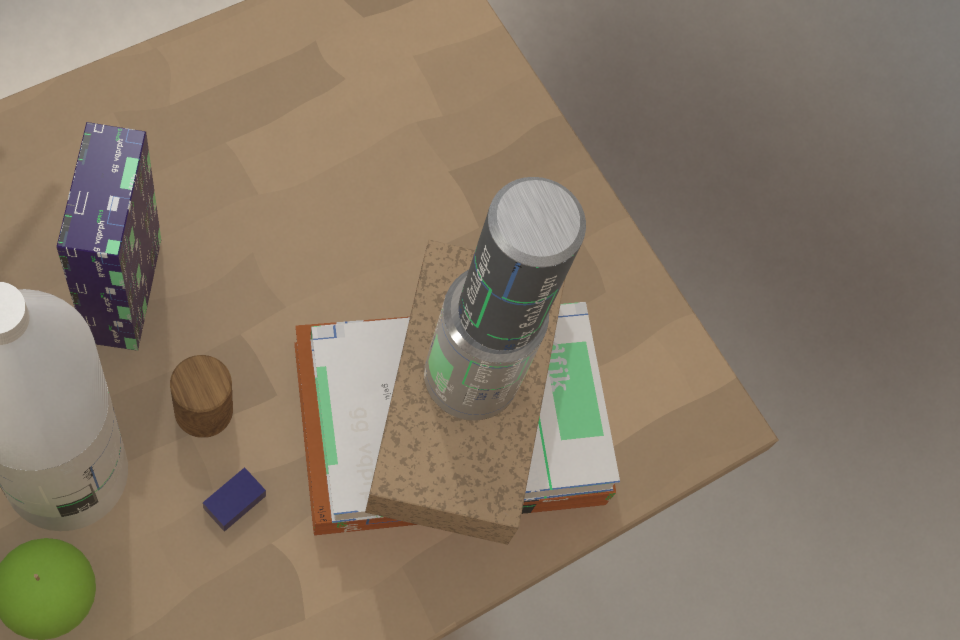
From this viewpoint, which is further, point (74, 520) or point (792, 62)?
point (792, 62)

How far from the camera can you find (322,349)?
1063 millimetres

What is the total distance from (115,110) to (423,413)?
0.383 meters

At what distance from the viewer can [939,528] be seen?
6.271ft

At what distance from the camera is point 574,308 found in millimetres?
1103

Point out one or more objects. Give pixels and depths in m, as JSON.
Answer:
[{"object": "can", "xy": [520, 262], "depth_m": 0.777}, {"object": "block", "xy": [234, 499], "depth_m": 1.056}]

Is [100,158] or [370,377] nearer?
[100,158]

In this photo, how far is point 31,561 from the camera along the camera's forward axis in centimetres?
97.8

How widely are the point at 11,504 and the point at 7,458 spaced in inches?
6.32

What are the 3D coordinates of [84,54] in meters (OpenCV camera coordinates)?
(-0.534, -0.359, 1.995)

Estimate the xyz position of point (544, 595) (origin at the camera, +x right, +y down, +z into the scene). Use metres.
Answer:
(0.079, 0.337, 1.806)

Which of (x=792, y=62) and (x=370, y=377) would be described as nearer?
(x=370, y=377)

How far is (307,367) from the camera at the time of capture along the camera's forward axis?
3.548ft

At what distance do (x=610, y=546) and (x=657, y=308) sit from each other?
2.374 feet

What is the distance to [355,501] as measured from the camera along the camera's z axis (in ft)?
3.363

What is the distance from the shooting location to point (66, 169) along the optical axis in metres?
1.153

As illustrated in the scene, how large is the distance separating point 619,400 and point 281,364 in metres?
0.261

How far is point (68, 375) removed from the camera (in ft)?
2.737
